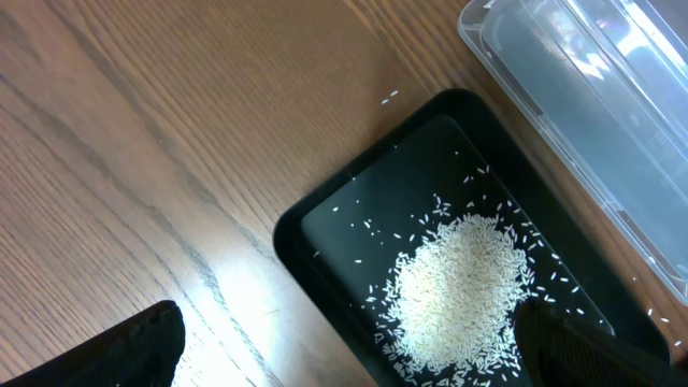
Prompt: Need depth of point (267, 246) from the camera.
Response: 286 millimeters

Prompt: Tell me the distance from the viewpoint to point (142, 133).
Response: 286 millimeters

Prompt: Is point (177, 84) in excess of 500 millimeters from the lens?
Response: no

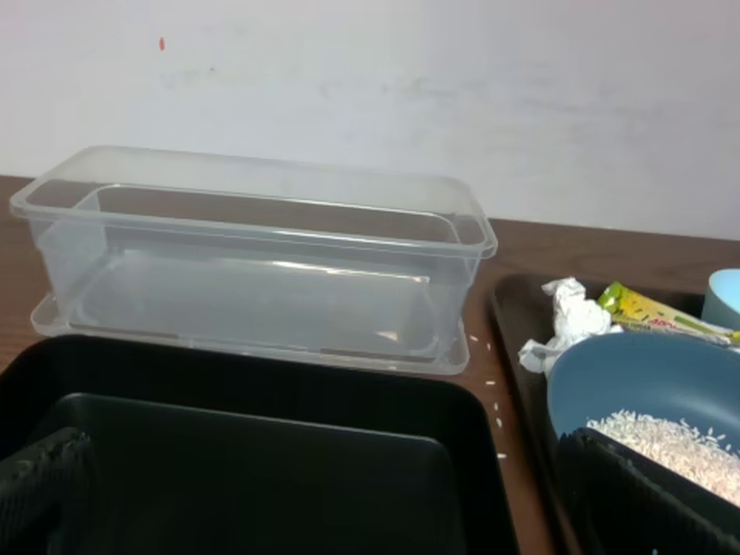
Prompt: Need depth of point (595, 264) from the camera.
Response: 564 millimeters

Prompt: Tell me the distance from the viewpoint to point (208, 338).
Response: 366 millimeters

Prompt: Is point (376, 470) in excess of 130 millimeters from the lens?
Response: yes

